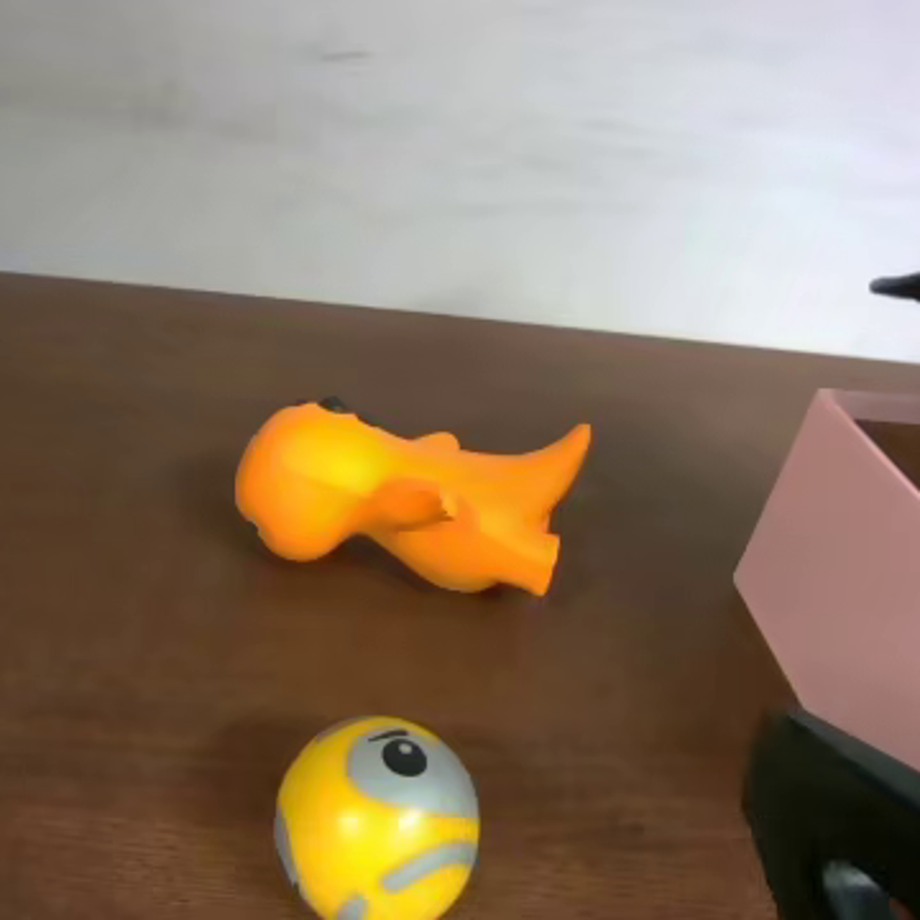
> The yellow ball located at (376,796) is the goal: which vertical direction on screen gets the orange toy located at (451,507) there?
down
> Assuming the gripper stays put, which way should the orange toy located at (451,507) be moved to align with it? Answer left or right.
left
